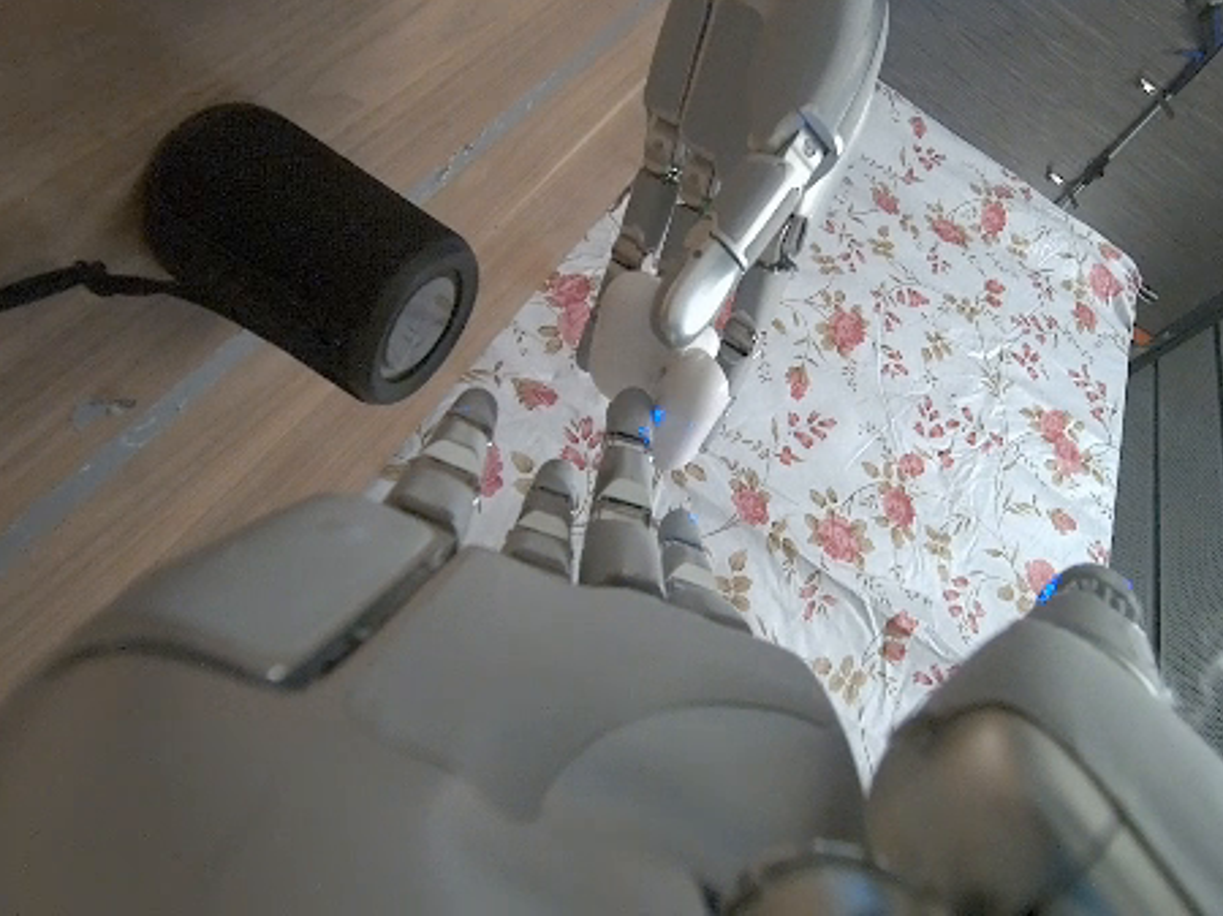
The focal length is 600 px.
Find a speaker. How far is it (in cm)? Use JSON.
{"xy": [297, 248], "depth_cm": 22.9}
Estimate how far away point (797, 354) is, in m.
0.809
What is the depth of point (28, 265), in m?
0.205
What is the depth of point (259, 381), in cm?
34.6
